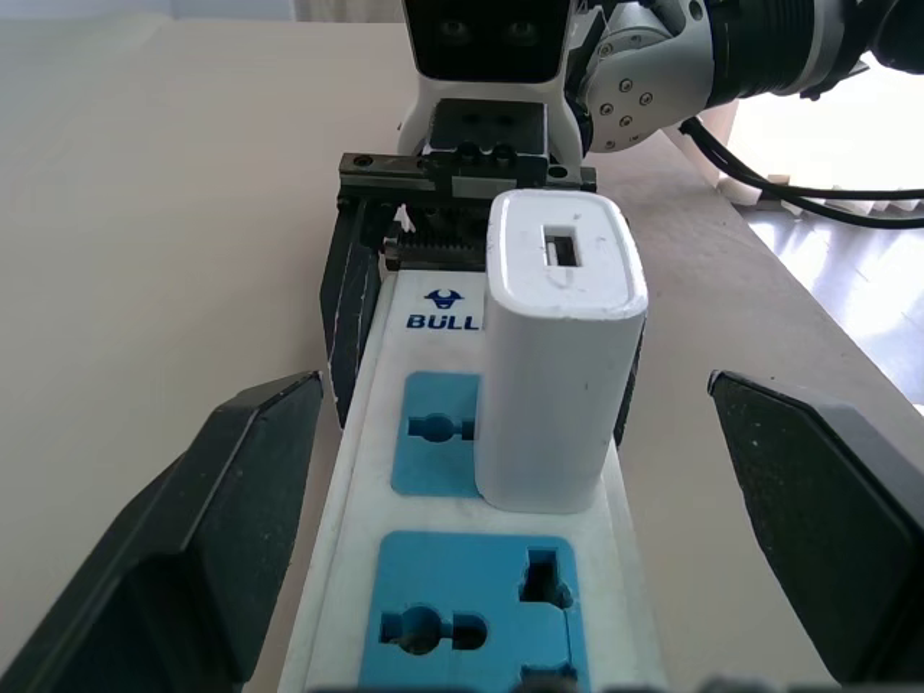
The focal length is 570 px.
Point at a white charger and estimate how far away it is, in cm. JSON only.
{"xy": [556, 361], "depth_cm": 8.6}
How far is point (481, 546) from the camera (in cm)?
9.8
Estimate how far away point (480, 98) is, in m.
0.189
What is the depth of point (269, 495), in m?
0.080
